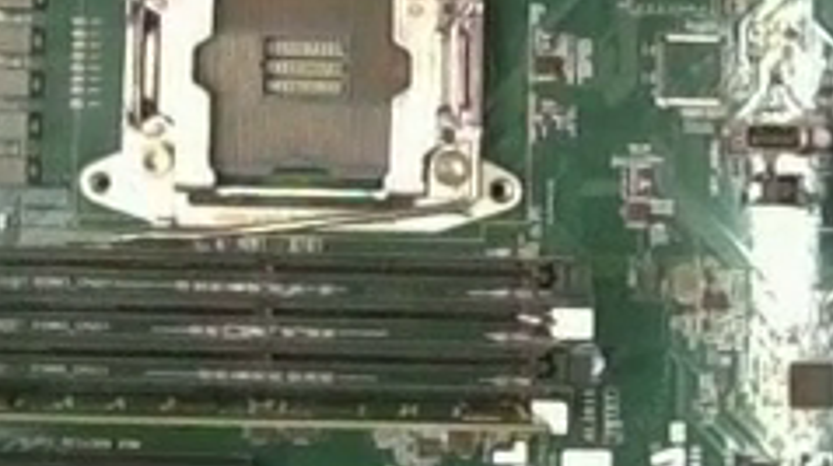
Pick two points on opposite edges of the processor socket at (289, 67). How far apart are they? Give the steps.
Actual size ≈ 8.3 cm
Endpoints: (129, 65), (482, 71)
Size in pixels = sqrt((482 - 129)^2 + (71 - 65)^2) = 353 px
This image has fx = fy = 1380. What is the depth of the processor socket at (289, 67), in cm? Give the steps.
Distance = focal length * actual size / size in pixels = 1380 * 8.3 / 353 = 32.4 cm
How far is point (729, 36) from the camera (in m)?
0.331
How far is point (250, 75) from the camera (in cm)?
32.6
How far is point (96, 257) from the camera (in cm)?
32.2
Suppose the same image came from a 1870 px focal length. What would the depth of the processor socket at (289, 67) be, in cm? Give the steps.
Distance = focal length * actual size / size in pixels = 1870 * 8.3 / 353 = 44.0 cm
